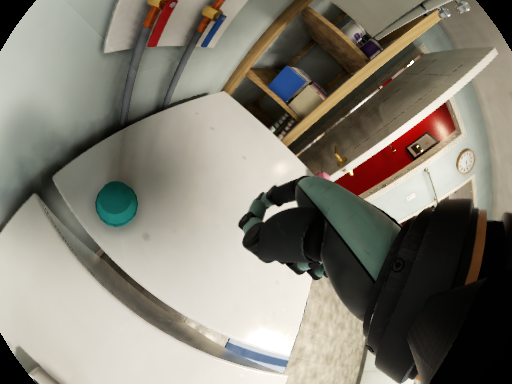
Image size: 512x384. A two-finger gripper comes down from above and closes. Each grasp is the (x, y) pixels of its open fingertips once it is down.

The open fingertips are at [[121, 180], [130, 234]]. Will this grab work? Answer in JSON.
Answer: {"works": true}

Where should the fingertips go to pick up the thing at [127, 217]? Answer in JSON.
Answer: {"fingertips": [[89, 213], [144, 200]]}

